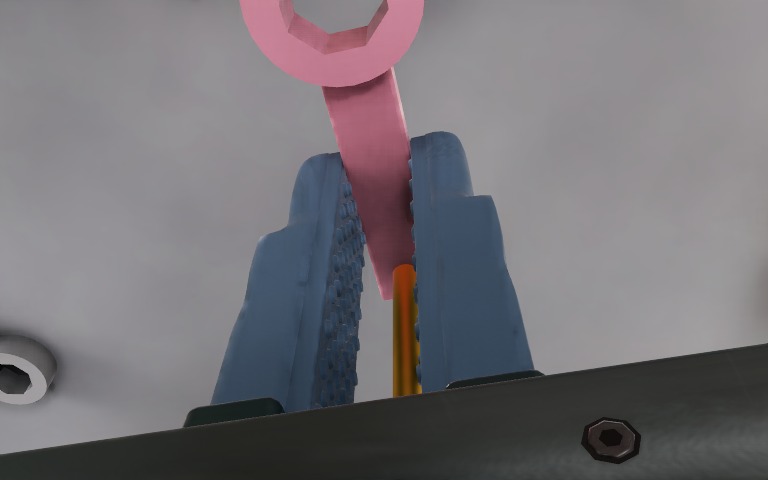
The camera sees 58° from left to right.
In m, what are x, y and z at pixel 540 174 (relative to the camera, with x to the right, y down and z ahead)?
(0.060, -0.025, 0.263)

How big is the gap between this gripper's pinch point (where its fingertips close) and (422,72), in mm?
100

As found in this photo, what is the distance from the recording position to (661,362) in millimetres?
64

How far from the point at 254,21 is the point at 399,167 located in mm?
41

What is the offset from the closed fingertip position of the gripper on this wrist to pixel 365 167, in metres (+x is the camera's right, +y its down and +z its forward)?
(-0.004, -0.002, -0.011)

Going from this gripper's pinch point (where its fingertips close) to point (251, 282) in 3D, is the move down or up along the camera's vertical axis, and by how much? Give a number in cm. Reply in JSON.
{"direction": "down", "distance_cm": 2.0}

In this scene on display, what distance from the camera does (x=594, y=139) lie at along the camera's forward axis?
255 millimetres

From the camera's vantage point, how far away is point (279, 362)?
0.308 feet

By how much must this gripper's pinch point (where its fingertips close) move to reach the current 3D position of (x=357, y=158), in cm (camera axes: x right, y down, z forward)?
(-0.6, -0.4, -1.2)

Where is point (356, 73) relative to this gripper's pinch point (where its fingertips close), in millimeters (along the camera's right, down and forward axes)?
(-6, -18, -26)

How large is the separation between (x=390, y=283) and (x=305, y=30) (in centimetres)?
6.0

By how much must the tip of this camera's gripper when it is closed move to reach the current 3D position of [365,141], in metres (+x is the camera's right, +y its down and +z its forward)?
(-0.004, -0.007, -0.014)

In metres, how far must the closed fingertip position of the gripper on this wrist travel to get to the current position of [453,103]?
0.10

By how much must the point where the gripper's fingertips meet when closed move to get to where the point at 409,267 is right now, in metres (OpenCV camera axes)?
(0.005, 0.019, 0.002)

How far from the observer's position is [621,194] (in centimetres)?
26.8

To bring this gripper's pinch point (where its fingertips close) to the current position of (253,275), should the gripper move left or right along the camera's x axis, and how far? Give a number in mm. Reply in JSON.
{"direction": "left", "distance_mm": 22}

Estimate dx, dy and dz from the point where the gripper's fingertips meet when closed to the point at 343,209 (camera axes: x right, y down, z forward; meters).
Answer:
(-0.008, 0.007, -0.022)

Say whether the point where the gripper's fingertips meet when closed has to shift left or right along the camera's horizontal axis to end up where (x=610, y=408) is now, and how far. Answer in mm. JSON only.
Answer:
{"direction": "right", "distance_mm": 19}

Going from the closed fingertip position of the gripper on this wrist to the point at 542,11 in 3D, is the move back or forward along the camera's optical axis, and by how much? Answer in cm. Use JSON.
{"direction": "forward", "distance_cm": 7.7}
